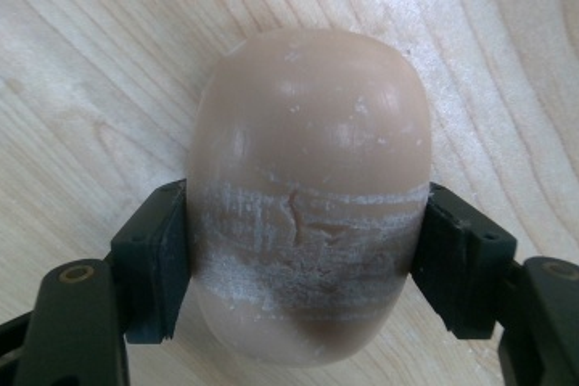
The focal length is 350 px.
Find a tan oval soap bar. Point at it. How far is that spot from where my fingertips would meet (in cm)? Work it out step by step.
Where the fingertips would meet: at (305, 213), depth ≈ 11.2 cm
Tan oval soap bar: at (309, 164), depth ≈ 6.6 cm
Forward = object depth - fingertip depth = 6.6 - 11.2 = -4.6 cm
Right of the fingertips ≈ -0.3 cm
Down from the fingertips ≈ -1.2 cm
Straight-line distance = sqrt(forward^2 + right^2 + down^2) = sqrt((-4.6)^2 + (-0.3)^2 + (-1.2)^2) = 4.8 cm
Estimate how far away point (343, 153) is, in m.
0.066
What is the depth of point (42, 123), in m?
0.097
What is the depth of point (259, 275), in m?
0.076
